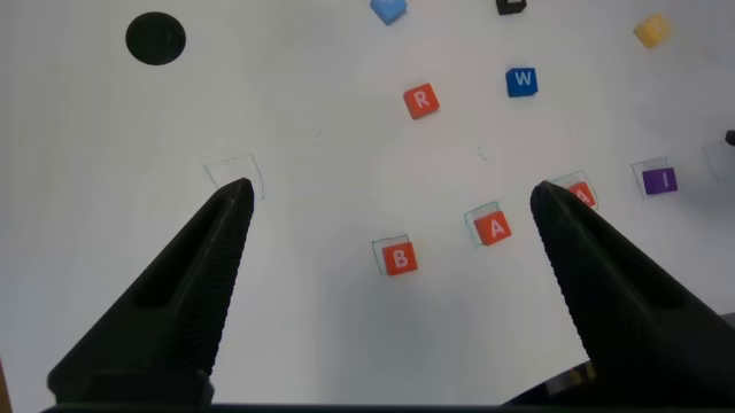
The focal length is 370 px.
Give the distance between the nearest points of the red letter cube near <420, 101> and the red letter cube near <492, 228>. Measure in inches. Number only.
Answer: 5.0
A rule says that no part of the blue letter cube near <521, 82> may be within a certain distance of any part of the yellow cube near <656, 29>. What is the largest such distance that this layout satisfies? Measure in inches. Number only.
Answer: 6.6
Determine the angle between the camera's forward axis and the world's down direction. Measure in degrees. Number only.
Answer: 12
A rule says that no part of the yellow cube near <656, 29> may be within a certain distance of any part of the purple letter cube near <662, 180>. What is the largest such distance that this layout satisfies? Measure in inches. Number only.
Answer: 6.3
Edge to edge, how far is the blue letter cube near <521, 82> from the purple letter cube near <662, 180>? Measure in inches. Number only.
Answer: 6.7
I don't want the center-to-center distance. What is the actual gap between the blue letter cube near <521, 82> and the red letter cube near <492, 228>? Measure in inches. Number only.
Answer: 5.4
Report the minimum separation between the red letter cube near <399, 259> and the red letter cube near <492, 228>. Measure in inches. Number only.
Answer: 3.1
